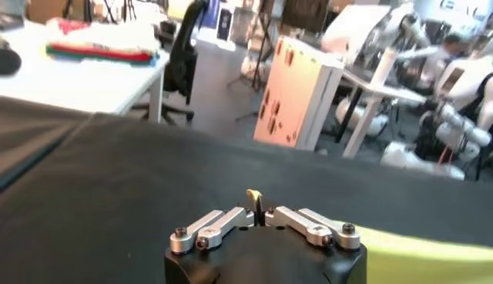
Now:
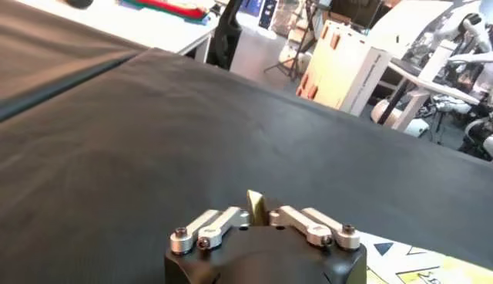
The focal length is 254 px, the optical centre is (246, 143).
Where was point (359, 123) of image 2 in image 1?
[316, 161]
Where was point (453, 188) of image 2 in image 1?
[408, 220]
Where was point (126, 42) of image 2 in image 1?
[64, 111]
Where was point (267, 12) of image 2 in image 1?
[224, 24]
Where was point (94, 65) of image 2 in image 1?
[23, 158]
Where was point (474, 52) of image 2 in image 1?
[416, 47]
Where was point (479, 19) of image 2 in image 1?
[414, 19]
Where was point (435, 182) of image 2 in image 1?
[391, 217]
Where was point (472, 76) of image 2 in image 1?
[418, 67]
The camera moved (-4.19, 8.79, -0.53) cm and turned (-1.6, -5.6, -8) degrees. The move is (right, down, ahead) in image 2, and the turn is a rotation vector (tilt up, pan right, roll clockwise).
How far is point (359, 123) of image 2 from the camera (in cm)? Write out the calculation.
Match in image 1: (316, 161)
Lens distortion: small
With the camera's turn undone = (316, 161) rotated by (1.6, 5.6, 8) degrees = (340, 166)
Disparity in y = 166 − 123 = 43 px
Pixels from centre = 166 − 143 = 23 px
Depth = (focal length × move down − pixels from centre × move ahead) / disparity = (254 × 8.79 − 23 × (-0.53)) / 43 = (2232.66 − (-12.19)) / 43 = 2244.85 / 43 = 52.2 cm
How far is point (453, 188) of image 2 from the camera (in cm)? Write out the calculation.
Match in image 1: (408, 220)
Lens distortion: small
With the camera's turn undone = (408, 220) rotated by (1.6, 5.6, 8) degrees = (430, 242)
Disparity in y = 242 − 188 = 54 px
Pixels from centre = 242 − 143 = 99 px
Depth = (focal length × move down − pixels from centre × move ahead) / disparity = (254 × 8.79 − 99 × (-0.53)) / 54 = (2232.66 − (-52.47)) / 54 = 2285.13 / 54 = 42.3 cm
